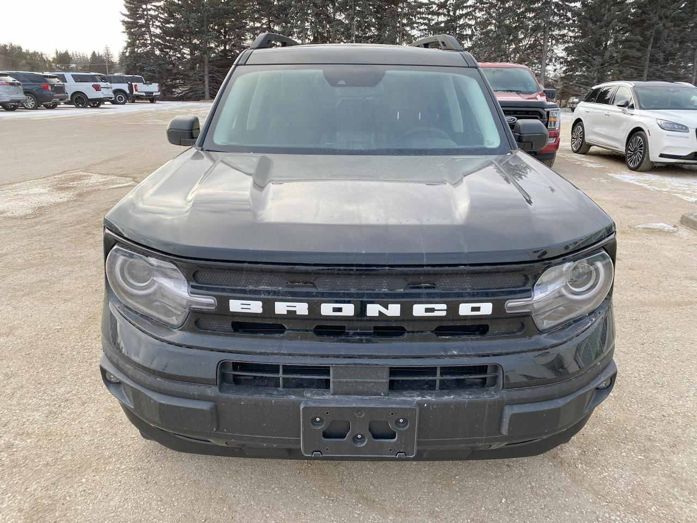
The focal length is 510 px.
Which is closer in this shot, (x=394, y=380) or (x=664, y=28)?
(x=394, y=380)

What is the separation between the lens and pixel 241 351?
1.56 metres

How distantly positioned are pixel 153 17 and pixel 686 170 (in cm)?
5092

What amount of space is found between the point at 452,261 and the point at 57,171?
938 centimetres

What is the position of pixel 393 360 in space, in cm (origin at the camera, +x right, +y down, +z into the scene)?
(14, 30, 156)

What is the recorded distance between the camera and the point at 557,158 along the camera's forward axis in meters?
11.6

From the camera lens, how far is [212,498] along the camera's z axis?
2.02 m

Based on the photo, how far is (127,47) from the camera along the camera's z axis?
49.3 metres

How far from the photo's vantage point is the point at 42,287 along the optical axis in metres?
4.11

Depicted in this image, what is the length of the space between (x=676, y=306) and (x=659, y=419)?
68.0 inches

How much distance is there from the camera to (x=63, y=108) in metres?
27.5

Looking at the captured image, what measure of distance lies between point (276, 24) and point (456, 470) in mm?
51503

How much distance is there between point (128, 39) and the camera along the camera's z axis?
49.2 meters

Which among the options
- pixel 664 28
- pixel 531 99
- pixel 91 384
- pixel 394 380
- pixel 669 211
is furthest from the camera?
pixel 664 28

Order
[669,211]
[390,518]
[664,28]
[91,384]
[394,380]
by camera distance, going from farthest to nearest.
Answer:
[664,28]
[669,211]
[91,384]
[390,518]
[394,380]

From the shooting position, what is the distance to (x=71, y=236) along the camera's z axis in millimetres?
5449

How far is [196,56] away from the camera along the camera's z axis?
46844 millimetres

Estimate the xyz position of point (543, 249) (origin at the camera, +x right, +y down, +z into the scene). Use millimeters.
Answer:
(600, -38, 1581)

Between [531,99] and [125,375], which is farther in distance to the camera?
[531,99]

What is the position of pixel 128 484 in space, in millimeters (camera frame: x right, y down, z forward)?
(-893, 904, 2086)

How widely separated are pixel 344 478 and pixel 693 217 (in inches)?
233

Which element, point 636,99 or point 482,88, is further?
point 636,99

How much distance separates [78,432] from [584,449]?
91.5 inches
